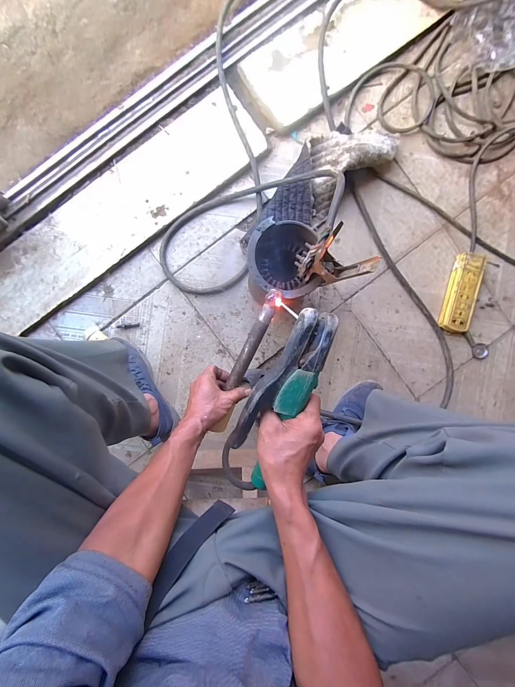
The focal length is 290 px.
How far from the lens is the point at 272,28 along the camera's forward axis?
0.708 meters

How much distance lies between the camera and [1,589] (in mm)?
222

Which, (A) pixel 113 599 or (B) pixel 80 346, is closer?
(A) pixel 113 599

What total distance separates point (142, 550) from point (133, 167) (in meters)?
0.742

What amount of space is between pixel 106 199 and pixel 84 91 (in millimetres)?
220

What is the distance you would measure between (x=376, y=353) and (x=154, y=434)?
540mm

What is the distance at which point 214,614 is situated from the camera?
10.76 inches

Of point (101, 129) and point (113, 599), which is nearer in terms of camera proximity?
point (113, 599)

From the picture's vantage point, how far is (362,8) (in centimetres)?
73.6

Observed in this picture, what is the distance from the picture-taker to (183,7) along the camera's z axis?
2.202ft

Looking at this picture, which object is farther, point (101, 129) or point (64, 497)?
point (101, 129)

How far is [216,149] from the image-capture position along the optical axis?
2.255 feet

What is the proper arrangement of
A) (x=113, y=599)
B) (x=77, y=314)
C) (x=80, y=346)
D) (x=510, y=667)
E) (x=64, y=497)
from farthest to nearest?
1. (x=510, y=667)
2. (x=77, y=314)
3. (x=80, y=346)
4. (x=64, y=497)
5. (x=113, y=599)

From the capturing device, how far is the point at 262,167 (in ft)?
2.318

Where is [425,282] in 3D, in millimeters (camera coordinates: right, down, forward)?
(393, -138, 733)

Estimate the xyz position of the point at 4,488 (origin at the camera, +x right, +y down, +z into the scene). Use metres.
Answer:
(-0.225, 0.129, 0.230)

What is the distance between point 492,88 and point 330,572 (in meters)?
1.059

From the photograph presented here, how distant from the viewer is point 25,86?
0.598 meters

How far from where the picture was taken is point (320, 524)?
341mm

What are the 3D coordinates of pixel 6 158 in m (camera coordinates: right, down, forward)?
(-0.546, -0.396, 0.614)

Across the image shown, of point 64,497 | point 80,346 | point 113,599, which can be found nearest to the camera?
point 113,599

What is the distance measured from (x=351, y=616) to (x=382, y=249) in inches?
27.04

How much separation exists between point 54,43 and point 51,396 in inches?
30.65
